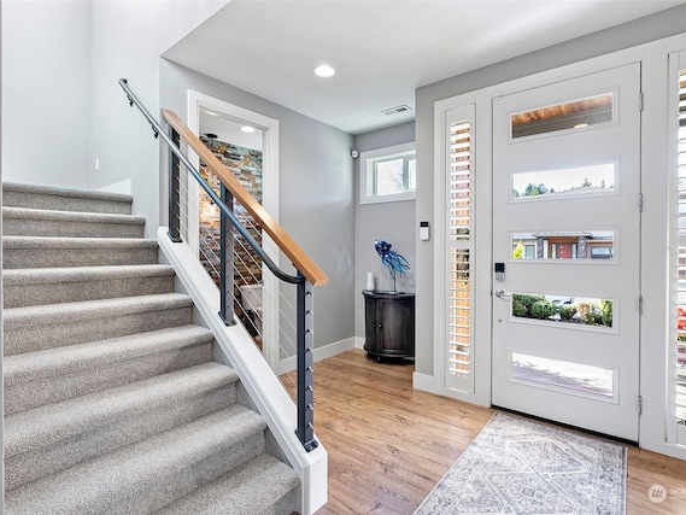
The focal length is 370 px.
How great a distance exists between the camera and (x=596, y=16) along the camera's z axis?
7.32 ft

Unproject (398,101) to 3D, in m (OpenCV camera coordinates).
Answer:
(0.54, -1.52, 3.59)

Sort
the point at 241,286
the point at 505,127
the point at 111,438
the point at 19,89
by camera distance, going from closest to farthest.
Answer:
the point at 111,438, the point at 505,127, the point at 19,89, the point at 241,286

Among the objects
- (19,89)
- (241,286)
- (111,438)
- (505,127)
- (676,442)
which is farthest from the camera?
(241,286)

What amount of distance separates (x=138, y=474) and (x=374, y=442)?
1410 mm

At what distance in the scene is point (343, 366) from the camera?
3915mm

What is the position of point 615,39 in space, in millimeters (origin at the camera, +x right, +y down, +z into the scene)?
(1757, -1407, 2335)

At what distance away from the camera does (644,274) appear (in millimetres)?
2235

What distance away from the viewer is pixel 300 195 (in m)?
3.94

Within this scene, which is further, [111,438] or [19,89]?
[19,89]

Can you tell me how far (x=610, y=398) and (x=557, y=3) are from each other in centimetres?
246

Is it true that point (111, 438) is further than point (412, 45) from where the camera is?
No

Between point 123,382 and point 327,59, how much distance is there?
2.51 metres

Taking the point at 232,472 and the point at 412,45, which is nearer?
the point at 232,472

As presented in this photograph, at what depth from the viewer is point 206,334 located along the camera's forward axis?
2.10 metres

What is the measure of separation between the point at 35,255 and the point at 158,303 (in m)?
0.72

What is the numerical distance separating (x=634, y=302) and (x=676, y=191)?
2.30 feet

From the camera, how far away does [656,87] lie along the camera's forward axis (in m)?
2.19

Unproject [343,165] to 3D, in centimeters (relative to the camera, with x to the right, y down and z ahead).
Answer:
(0, -111, 449)

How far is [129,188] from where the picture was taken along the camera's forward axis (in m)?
3.00

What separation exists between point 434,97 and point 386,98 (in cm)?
53

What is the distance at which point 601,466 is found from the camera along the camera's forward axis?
6.76 ft

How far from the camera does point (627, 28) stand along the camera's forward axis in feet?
7.52
